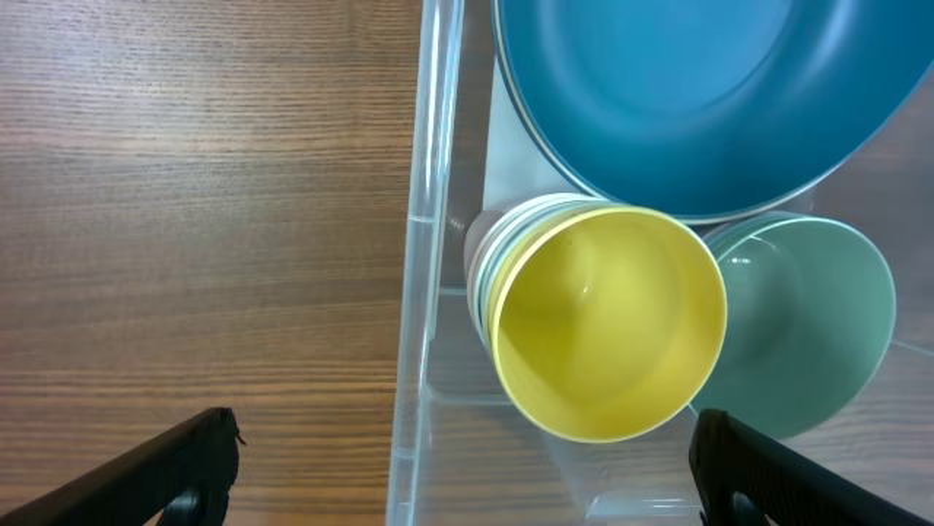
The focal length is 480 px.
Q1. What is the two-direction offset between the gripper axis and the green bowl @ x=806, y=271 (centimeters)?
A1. Right 19.6 cm, down 5.1 cm

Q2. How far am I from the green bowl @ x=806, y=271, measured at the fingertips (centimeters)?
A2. Approximately 26.6 cm

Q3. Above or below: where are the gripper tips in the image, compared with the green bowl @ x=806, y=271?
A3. Below

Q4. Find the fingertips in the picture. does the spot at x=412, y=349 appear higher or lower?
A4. Higher

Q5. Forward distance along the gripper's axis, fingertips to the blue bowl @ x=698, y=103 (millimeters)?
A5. Approximately 210 mm

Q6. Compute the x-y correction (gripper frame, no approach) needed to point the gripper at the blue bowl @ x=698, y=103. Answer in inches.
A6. Right 5.1 in, up 1.4 in

